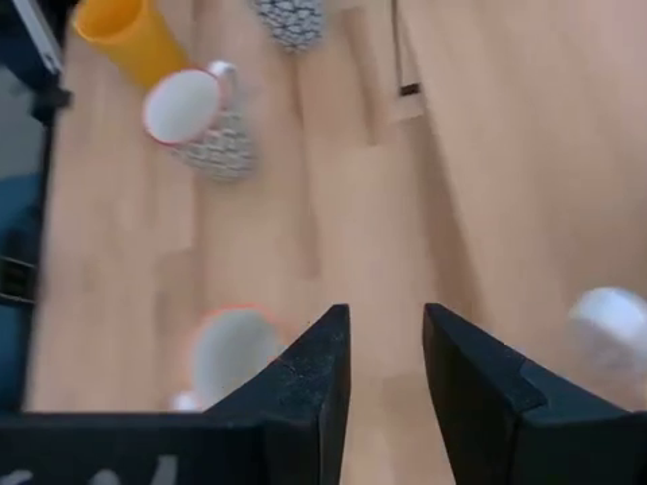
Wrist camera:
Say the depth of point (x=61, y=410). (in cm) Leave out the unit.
46.8
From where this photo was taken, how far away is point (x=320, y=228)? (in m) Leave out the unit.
0.468
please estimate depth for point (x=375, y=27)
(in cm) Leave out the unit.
53.4
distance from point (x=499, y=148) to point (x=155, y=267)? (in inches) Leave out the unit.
15.0
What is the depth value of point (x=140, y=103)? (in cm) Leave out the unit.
58.0
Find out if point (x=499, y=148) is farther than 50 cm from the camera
No
